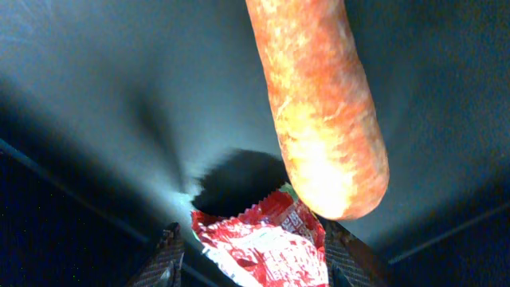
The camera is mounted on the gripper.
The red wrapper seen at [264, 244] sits 1.4 centimeters from the gripper's fingertips.
